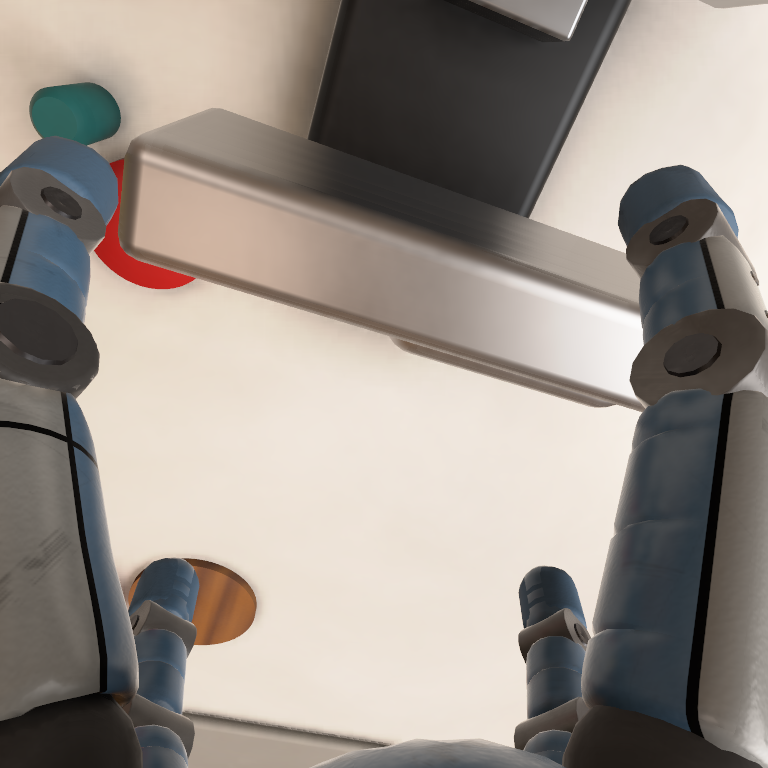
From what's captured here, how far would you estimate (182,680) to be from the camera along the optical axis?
0.391 feet

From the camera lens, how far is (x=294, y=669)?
0.451 m

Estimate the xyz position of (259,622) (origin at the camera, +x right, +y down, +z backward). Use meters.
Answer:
(-0.094, 0.181, -0.418)

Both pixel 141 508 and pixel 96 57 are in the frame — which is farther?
pixel 141 508

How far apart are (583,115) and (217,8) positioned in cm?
15.7

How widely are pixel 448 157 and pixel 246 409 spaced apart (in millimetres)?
177

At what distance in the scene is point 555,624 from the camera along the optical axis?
0.132 metres

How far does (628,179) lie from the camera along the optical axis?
0.253m

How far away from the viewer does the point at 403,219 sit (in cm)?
13.2

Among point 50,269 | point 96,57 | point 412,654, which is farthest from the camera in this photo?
point 412,654

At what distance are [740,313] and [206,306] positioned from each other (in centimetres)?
26.0

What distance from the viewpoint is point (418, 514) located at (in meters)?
0.361

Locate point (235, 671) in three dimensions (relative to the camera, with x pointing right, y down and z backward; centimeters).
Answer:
(-12.2, 23.5, -45.1)

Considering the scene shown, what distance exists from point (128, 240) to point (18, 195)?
58 mm

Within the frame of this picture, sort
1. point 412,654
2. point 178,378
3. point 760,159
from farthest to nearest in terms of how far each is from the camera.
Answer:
point 412,654 > point 178,378 > point 760,159

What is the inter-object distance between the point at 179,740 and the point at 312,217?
4.29 inches

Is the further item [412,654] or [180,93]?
[412,654]

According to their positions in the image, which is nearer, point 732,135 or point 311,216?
point 311,216

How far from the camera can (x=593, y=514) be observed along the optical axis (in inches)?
14.31

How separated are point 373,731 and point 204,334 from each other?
0.412 meters

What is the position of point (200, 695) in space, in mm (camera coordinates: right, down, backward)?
(-156, 265, -469)

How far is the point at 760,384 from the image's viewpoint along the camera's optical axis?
0.184ft

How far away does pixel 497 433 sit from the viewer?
0.328 m
